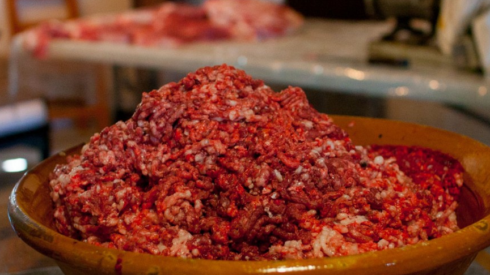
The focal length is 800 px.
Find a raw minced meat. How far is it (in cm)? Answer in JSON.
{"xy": [247, 178], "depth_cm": 68.3}
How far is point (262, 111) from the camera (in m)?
0.73
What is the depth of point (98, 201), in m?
0.69
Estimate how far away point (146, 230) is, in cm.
68.0
